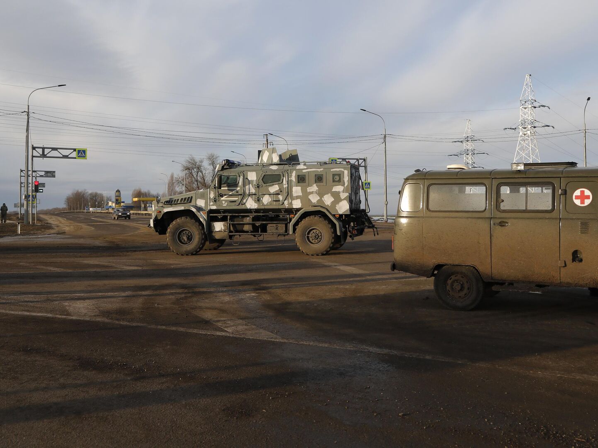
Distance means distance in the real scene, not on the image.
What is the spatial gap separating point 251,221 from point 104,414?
12829 mm

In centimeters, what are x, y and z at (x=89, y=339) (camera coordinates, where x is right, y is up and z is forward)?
(-247, -138, 618)

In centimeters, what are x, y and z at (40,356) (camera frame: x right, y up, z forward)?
(-272, -140, 553)

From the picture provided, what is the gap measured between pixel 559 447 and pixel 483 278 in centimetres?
440

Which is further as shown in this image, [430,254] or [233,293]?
[233,293]

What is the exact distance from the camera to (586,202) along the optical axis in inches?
267

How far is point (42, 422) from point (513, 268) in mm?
6102

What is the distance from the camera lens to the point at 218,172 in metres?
17.0

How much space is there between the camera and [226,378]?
4.71m

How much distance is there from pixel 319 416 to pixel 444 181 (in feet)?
16.1

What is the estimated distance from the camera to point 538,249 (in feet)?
23.0

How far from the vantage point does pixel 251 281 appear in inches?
436

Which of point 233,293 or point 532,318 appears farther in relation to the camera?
point 233,293

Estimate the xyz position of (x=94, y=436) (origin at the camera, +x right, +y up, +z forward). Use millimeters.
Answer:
(-1399, -1464, 3581)

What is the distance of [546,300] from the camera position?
330 inches

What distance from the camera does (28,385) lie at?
4604 millimetres

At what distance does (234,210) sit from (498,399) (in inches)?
535

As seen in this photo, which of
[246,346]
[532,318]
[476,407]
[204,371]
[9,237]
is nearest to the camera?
[476,407]

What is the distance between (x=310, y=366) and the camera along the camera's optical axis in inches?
198

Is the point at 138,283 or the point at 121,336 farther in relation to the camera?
the point at 138,283

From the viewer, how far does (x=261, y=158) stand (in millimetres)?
17279

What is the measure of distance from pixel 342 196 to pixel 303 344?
10.5m

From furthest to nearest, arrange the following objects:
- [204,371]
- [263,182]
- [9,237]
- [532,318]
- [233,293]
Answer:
1. [9,237]
2. [263,182]
3. [233,293]
4. [532,318]
5. [204,371]
